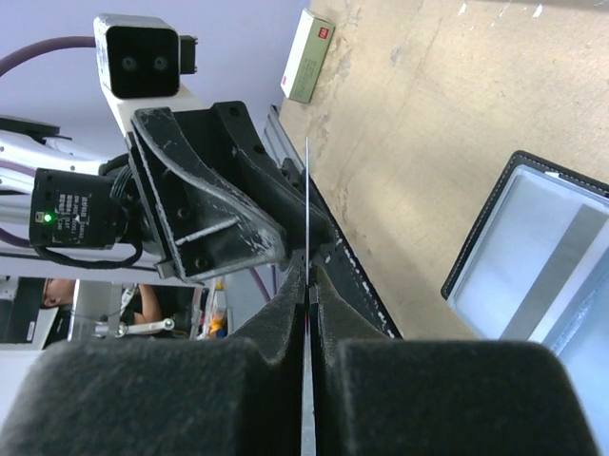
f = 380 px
Given the surface at (378,264) and the surface at (129,230), the farther one from the lens is the surface at (378,264).
Between the surface at (20,99) and the surface at (579,161), the greater distance from the camera belongs to the surface at (20,99).
From where the picture was taken, the surface at (433,131) is about 11.3 inches away.
Comparing the surface at (265,338) and the surface at (26,115), the more distant object is the surface at (26,115).
